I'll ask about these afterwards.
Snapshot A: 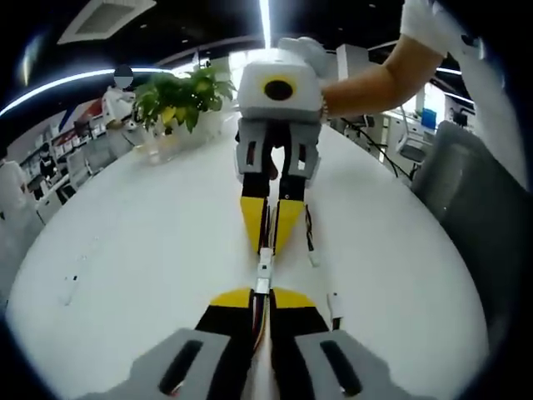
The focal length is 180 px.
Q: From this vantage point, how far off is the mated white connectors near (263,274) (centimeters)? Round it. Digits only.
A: 13
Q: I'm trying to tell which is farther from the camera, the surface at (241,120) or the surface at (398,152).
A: surface at (398,152)
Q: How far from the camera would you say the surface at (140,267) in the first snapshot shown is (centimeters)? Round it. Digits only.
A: 17
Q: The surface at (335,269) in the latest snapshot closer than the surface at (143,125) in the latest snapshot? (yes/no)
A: yes
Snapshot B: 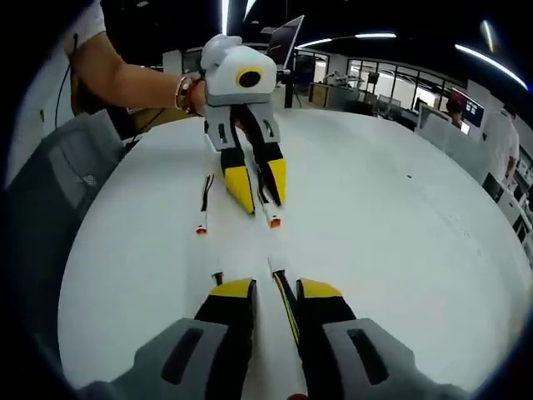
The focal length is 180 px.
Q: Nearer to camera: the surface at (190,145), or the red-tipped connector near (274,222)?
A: red-tipped connector near (274,222)
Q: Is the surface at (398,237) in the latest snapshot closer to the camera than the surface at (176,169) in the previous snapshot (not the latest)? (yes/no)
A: yes
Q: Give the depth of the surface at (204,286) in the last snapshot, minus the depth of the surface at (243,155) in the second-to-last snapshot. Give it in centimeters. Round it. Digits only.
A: -4
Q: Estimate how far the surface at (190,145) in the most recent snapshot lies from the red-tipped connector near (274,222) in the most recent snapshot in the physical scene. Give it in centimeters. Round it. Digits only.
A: 27
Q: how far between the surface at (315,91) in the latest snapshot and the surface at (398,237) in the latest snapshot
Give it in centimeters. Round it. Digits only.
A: 492
